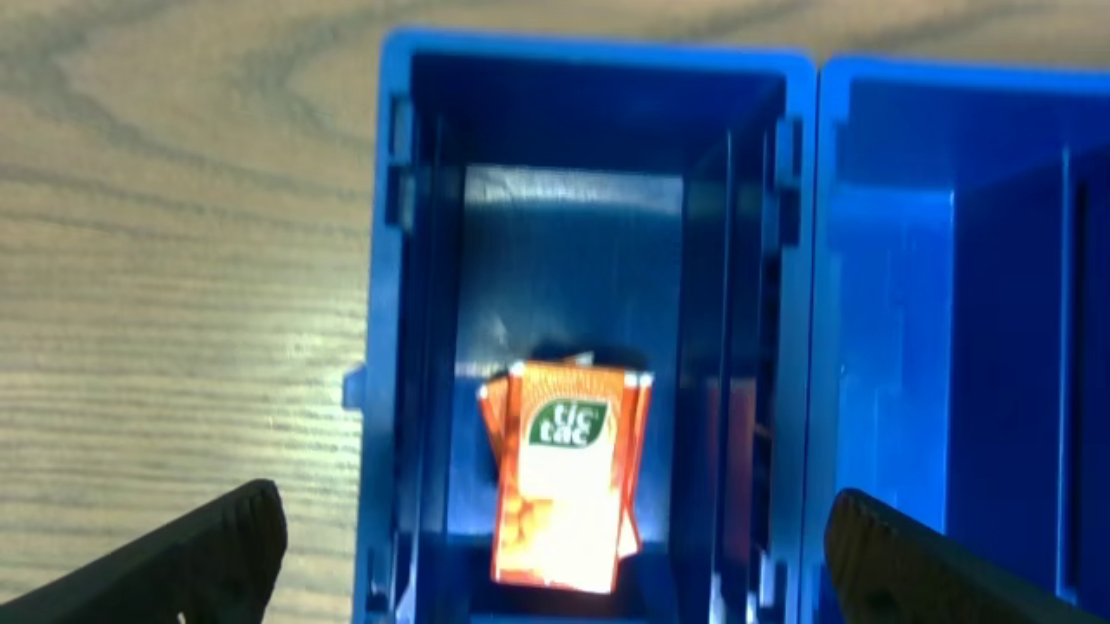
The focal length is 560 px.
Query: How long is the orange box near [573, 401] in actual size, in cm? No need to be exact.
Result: 6 cm.
